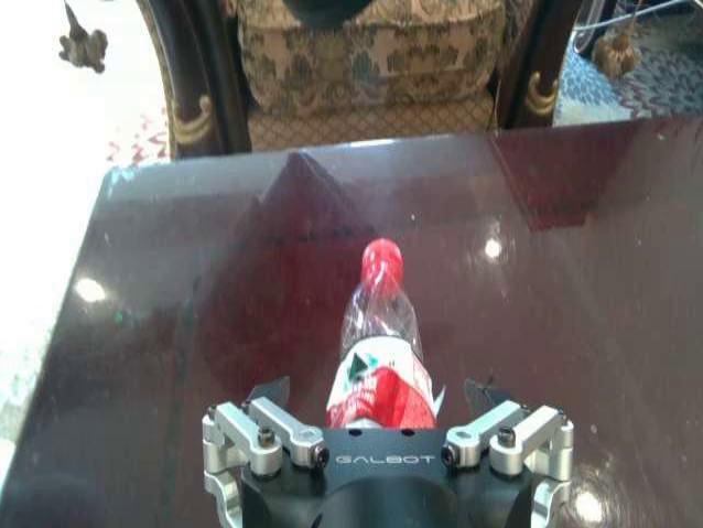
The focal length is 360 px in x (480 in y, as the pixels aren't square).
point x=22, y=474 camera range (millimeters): 236
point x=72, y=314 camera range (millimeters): 295
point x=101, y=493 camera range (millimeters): 231
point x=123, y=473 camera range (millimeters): 236
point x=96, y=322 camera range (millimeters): 291
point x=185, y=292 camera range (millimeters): 306
